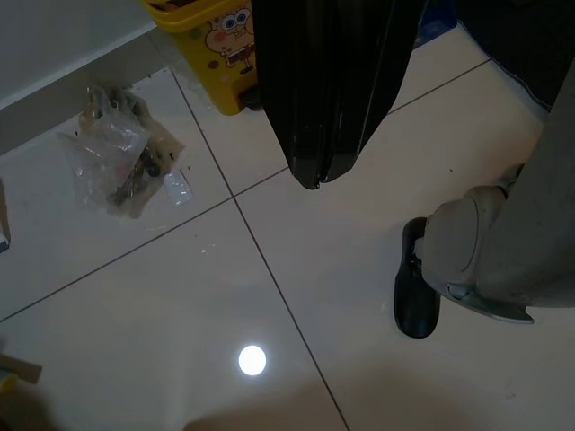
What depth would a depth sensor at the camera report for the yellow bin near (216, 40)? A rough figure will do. 18 inches
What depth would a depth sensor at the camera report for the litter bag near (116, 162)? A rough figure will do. 25 inches
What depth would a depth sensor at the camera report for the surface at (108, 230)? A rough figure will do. 26 inches
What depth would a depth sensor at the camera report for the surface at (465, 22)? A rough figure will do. 27 inches
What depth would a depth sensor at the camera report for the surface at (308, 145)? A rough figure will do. 3 inches
